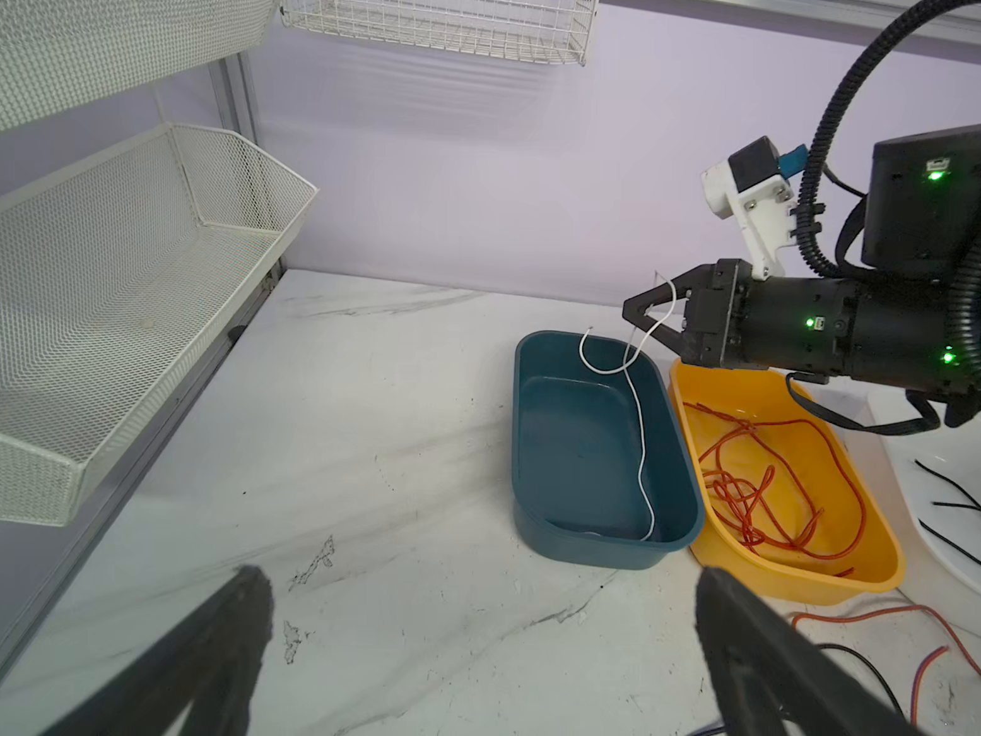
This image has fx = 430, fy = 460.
Question: Fingertips: closer than 20 cm to the yellow bin at x=783, y=574? Write 1 for yes and 0 for no.
Answer: 0

Question: How far ahead of the fingertips is the white tray at x=67, y=295, measured along the gripper's pointing direction?
Answer: 24.4 cm

Question: Along the gripper's forward direction, how far do the fingertips have left to the blue bin at x=576, y=442?
Answer: 31.5 cm

Question: lateral offset of the white tray at x=67, y=295 from the end effector's fingertips.
Answer: left by 30.9 cm

Question: State the lateral offset of the blue bin at x=576, y=442 with respect to the gripper tips.
Answer: right by 10.3 cm

